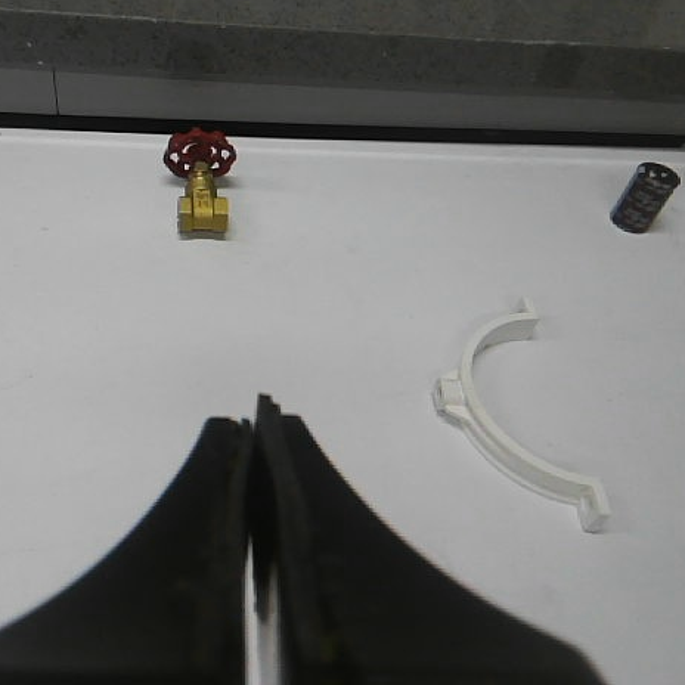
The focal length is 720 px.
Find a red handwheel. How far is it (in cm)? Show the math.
Location: (192, 146)
Edge pixels: (164, 153), (233, 150)
Apparent span = √((233 - 164)² + (153 - 150)²) = 69 px
Physical span ≈ 5.0 cm
Depth = focal length × physical span / apparent span = 720 × 5.0 / 69 = 52.2 cm
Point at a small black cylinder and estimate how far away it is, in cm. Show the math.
Location: (654, 182)
Edge pixels: (628, 187), (660, 208)
Apparent span = √((660 - 628)² + (208 - 187)²) = 38 px
Physical span ≈ 2.7 cm
Depth = focal length × physical span / apparent span = 720 × 2.7 / 38 = 51.2 cm
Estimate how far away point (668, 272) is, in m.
0.511
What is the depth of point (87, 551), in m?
0.342
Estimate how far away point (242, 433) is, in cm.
11.8
